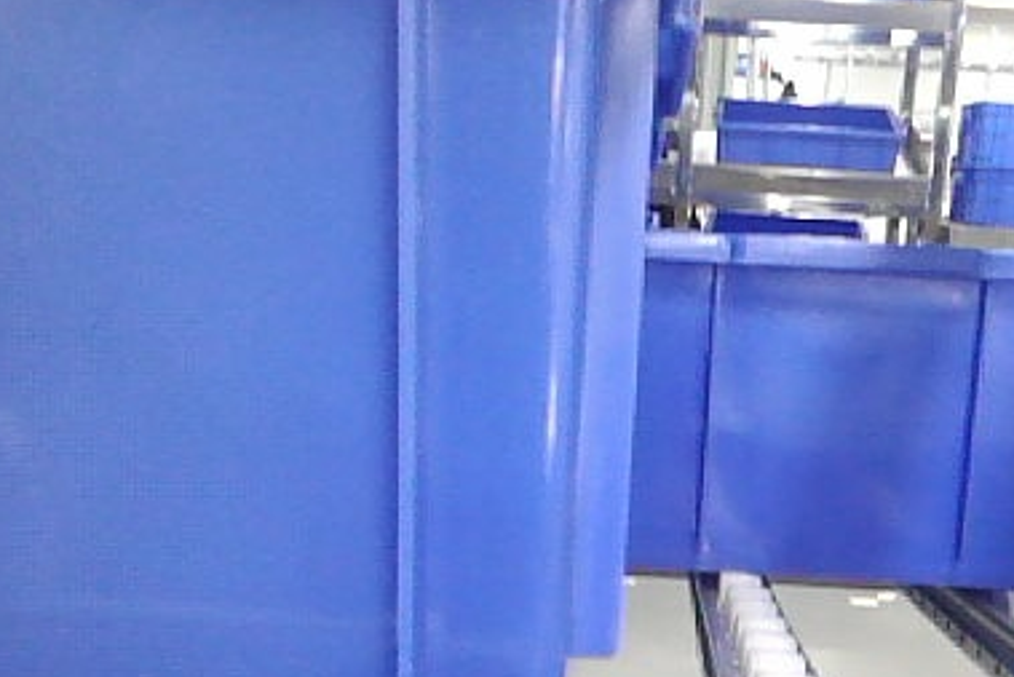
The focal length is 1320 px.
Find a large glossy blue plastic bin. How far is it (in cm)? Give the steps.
Location: (910, 416)
Endpoints: (900, 581), (922, 250)
Apparent size = sqrt((922 - 900)^2 + (581 - 250)^2) = 332 px
Physical size: about 16.7 cm
Distance from the camera = focal length * physical size / apparent size = 1320 * 16.7 / 332 = 66.4 cm
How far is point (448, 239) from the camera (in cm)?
25.8
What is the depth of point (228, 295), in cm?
25.5
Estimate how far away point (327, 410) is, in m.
0.257
